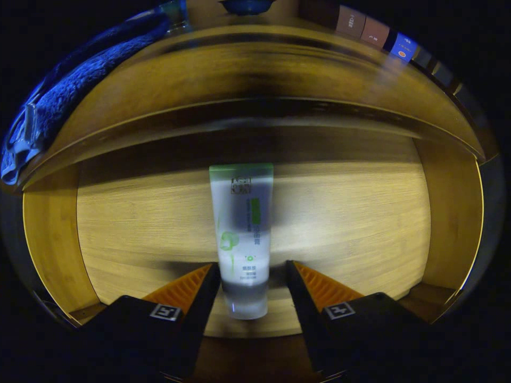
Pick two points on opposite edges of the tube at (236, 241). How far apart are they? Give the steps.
Physical size ≈ 3.4 cm
Endpoints: (217, 241), (270, 241)
Apparent size = 270 - 217 = 53 px
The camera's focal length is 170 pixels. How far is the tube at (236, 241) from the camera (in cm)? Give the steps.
Distance from the camera = focal length · physical size / apparent size = 170 · 3.4 / 53 = 10.9 cm
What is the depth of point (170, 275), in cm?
13.5
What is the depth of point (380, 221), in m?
0.133
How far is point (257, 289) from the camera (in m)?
0.113
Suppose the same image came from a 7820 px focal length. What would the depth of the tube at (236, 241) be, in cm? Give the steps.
Distance from the camera = focal length · physical size / apparent size = 7820 · 3.4 / 53 = 501.7 cm
